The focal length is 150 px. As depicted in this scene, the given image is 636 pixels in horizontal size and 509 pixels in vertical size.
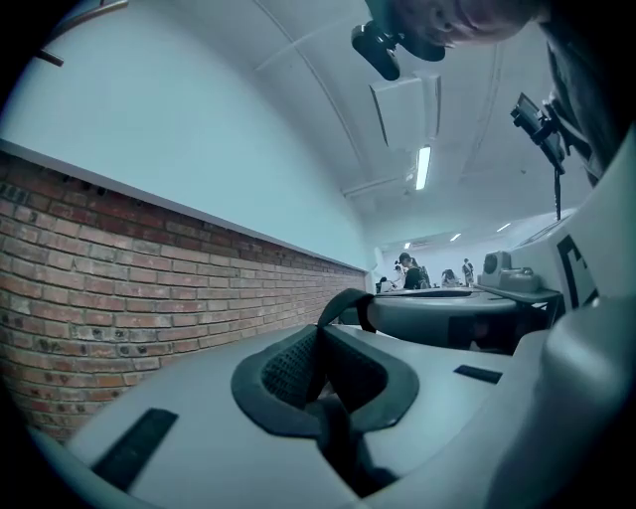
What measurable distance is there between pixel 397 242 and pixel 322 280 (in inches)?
106.17

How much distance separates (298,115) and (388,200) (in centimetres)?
273.4

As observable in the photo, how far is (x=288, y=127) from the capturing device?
1273mm

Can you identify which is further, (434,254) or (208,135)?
(434,254)

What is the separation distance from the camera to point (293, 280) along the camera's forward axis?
1257 millimetres

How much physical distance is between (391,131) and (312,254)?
1.693 meters

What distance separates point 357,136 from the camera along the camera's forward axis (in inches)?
71.26

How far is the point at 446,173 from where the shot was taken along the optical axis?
2.349m

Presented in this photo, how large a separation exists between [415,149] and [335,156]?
120.2 cm

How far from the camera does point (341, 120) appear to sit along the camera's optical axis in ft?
5.001

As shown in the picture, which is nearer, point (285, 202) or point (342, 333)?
point (342, 333)

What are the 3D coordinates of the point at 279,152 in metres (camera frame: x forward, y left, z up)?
(1.106, 0.329, 0.836)

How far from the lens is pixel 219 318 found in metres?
0.651

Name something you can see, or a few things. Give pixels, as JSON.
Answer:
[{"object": "strap", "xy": [349, 301]}]

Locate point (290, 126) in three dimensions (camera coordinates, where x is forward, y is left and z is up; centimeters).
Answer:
(131.4, 30.2, 133.8)

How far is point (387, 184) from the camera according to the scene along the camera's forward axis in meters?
2.499

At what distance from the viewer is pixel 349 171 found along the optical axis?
96.91 inches

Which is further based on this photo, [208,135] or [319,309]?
[319,309]
